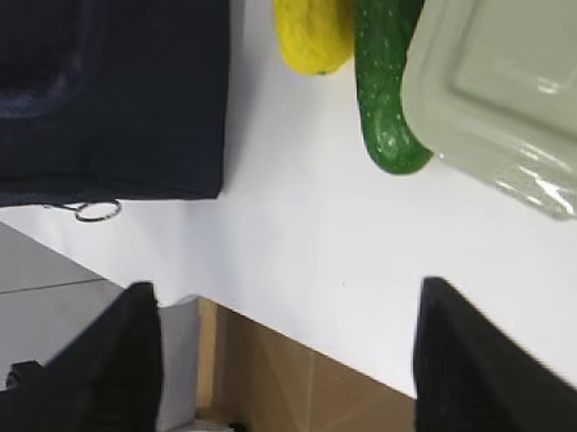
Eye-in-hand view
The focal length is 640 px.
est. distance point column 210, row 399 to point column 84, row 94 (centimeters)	165.7
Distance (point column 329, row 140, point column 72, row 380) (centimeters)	27.9
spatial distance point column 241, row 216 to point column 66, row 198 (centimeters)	10.8
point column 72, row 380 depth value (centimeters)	8.6
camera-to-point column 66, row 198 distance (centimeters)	37.7
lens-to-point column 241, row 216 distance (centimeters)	41.9
